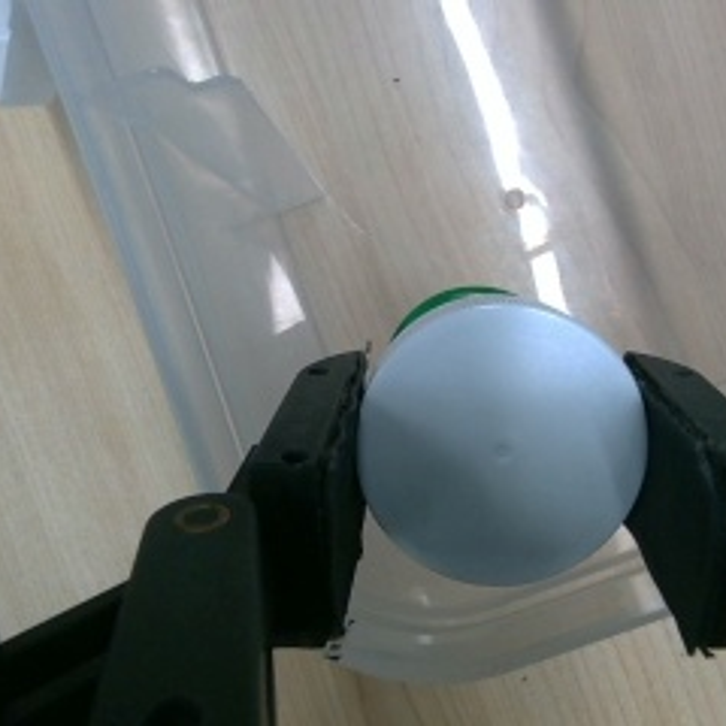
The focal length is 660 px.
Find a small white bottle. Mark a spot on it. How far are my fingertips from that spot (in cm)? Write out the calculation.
Where the fingertips would meet: pixel (489, 400), depth ≈ 11.2 cm
Small white bottle: pixel (494, 440), depth ≈ 8.7 cm
Forward = object depth − fingertip depth = 8.7 − 11.2 = -2.5 cm
Right of the fingertips ≈ -0.1 cm
Down from the fingertips ≈ 0.4 cm
Straight-line distance = √(forward² + right² + down²) = √((-2.5)² + (-0.1)² + 0.4²) = 2.5 cm
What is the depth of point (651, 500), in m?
0.088
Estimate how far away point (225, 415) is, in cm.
19.6
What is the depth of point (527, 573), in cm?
8.9
